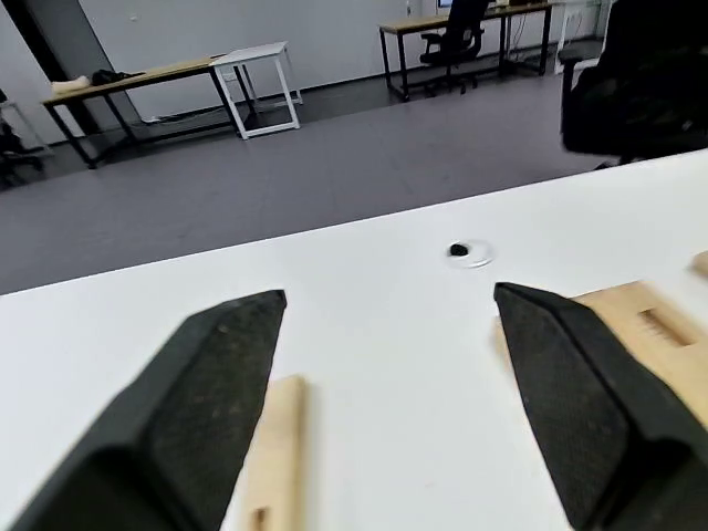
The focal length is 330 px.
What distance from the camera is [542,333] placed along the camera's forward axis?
72 mm

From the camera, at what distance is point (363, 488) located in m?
0.231

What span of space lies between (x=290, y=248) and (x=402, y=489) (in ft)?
1.128

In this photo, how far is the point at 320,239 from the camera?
482 mm

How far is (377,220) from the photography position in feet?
1.605

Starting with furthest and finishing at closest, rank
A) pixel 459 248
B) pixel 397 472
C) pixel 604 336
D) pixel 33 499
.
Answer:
pixel 459 248
pixel 397 472
pixel 604 336
pixel 33 499

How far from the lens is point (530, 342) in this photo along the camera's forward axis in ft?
0.256

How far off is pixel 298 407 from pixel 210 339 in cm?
23.7

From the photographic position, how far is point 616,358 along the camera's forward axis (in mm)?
58

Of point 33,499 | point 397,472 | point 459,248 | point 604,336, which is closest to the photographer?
point 33,499

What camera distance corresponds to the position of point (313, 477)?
24.3 cm

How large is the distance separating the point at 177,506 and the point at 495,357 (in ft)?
0.902

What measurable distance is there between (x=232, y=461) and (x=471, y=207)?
1.515 feet

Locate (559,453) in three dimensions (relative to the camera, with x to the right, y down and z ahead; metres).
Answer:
(0.038, 0.034, 0.067)

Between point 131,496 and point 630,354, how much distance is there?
0.083 metres

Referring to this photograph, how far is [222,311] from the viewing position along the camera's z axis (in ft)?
0.234

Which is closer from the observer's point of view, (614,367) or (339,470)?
(614,367)

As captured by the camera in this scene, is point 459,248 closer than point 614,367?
No

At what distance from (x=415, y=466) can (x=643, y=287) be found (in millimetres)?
246

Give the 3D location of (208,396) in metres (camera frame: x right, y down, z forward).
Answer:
(-0.030, 0.021, 0.062)

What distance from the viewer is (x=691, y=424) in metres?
0.046

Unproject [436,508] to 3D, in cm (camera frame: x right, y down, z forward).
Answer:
(4.3, 14.5, 21.5)
